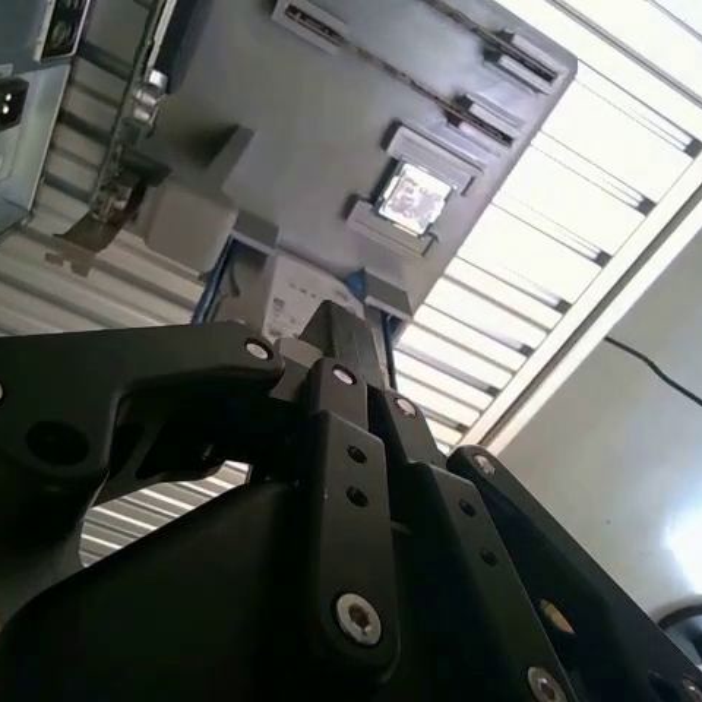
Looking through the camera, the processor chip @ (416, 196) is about 33.3 cm away.
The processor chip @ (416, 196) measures 3.5 cm across.
